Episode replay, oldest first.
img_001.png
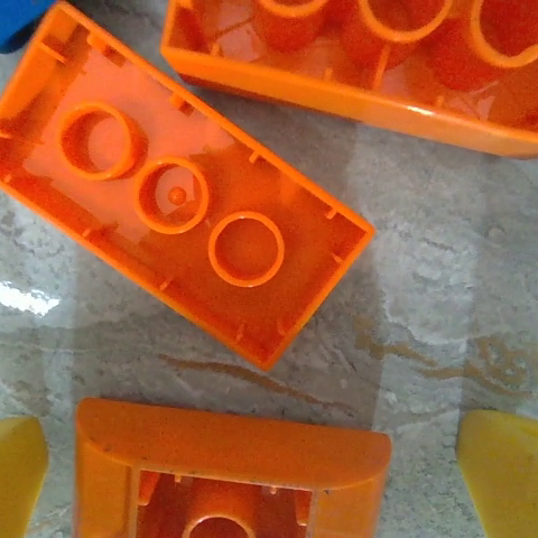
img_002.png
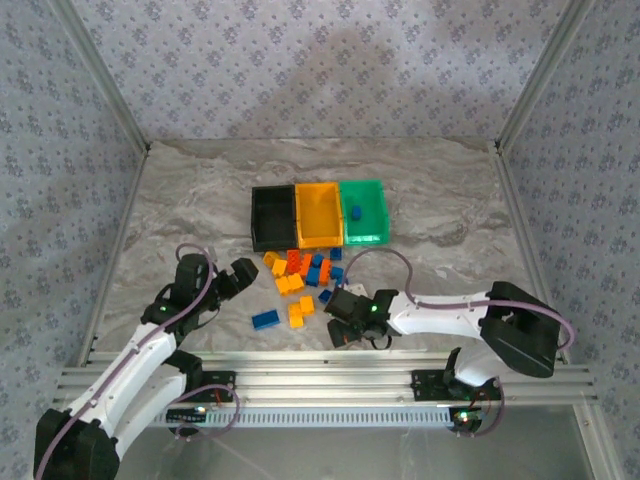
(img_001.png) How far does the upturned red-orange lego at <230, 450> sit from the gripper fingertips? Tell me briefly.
I estimate 1.4 centimeters.
